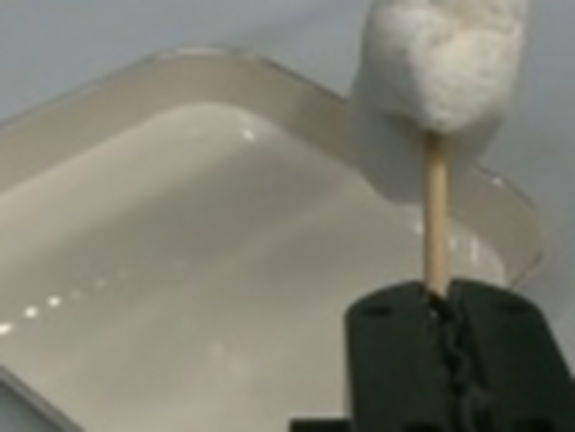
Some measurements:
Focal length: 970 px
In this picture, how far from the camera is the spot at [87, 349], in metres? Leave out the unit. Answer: 0.253
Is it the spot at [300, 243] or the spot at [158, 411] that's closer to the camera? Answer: spot at [158, 411]
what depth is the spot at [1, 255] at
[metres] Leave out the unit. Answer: 0.280
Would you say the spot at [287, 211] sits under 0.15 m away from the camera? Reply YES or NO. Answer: NO
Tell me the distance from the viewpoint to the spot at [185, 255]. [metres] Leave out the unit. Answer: 0.285
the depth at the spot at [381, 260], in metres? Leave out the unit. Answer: 0.288
